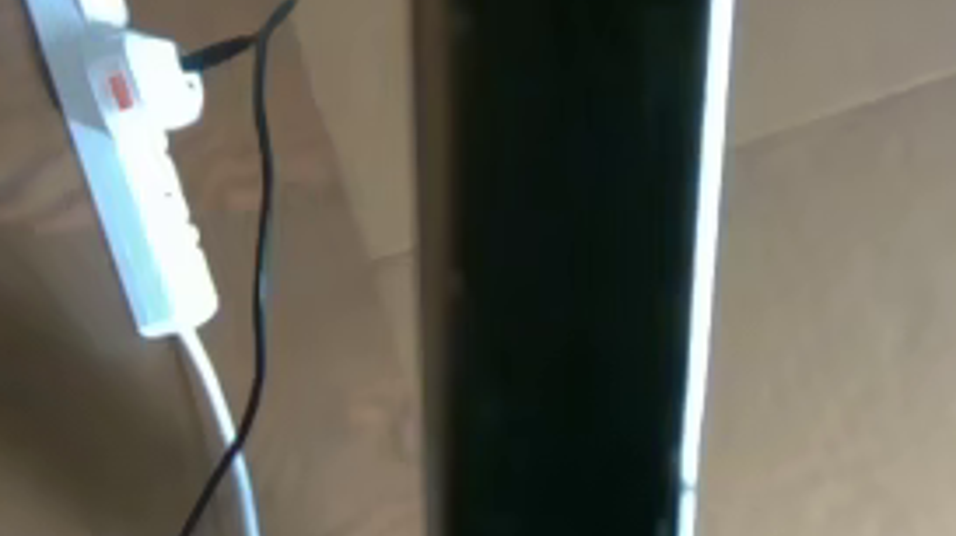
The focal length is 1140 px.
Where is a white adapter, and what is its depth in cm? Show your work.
Pixel: (131, 92)
Edges: (79, 153), (199, 112)
Size in pixels = sqrt((199 - 79)**2 + (153 - 112)**2) = 127 px
Physical size ~ 6.4 cm
Distance = focal length * physical size / size in pixels = 1140 * 6.4 / 127 = 57.4 cm
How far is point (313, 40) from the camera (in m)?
1.011
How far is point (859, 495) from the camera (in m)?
0.946
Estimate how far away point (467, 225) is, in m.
0.047
